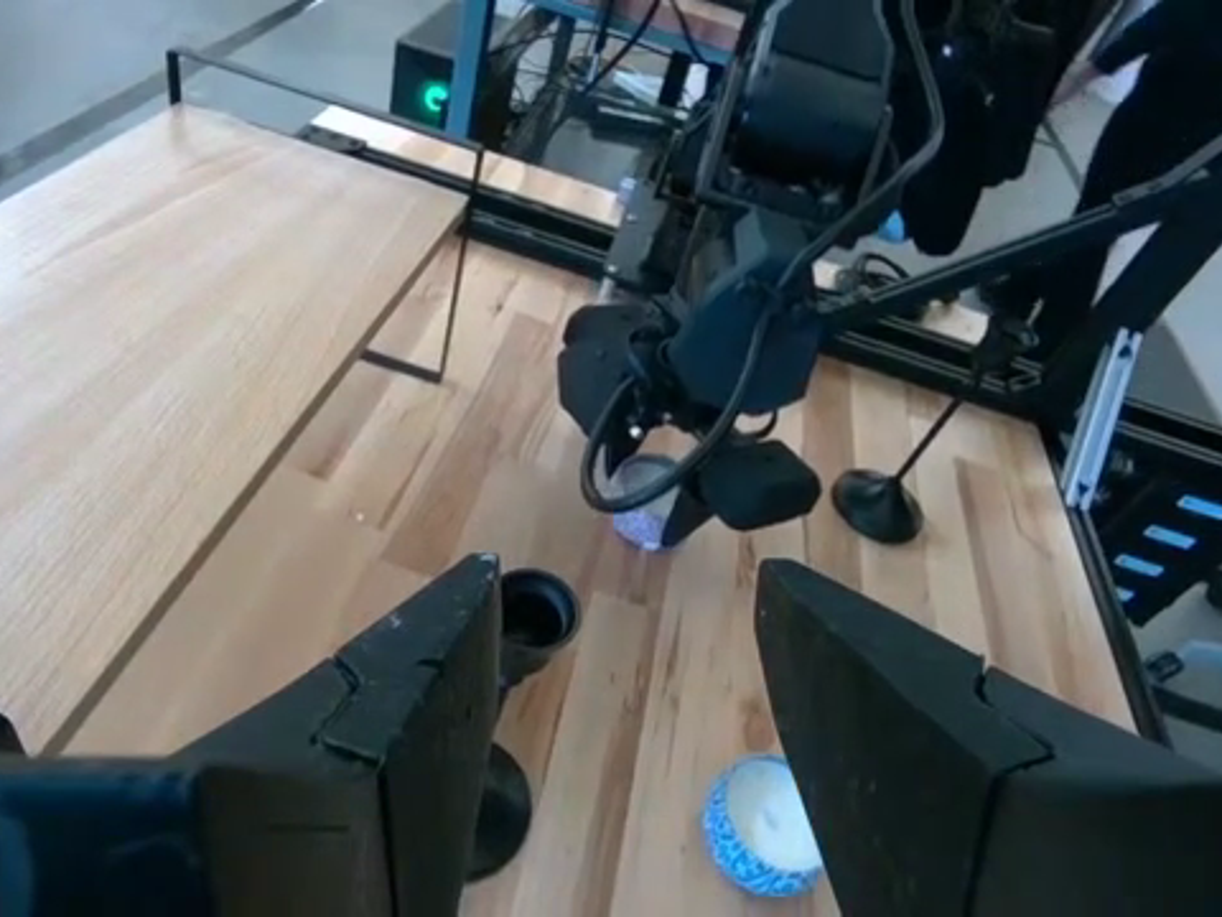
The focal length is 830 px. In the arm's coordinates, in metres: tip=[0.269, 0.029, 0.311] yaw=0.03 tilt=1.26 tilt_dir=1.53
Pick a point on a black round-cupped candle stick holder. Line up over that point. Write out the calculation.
Black round-cupped candle stick holder: pixel (538, 597)
Where the gripper would land: below the image
Offset right in the image ≈ 0.013 m
Offset up in the image ≈ 0.121 m
Image right, in the arm's axes = (cos(yaw), sin(yaw)) = (cos(0.03), sin(0.03)) = (1.000, 0.030)
Image up, in the arm's axes = (-sin(yaw), cos(yaw)) = (-0.030, 1.000)
Move = offset right × image right + offset up × image up = 0.013 × (1.000, 0.030) + 0.121 × (-0.030, 1.000) = (0.009, 0.121) m
New position = tip + move = (0.269, 0.029) + (0.009, 0.121) = (0.278, 0.150) m
Length of the move = √(0.009² + 0.121²) = 0.121 m
Already lined up (within 0.02 m)? 0.121 ≥ 0.02, so no
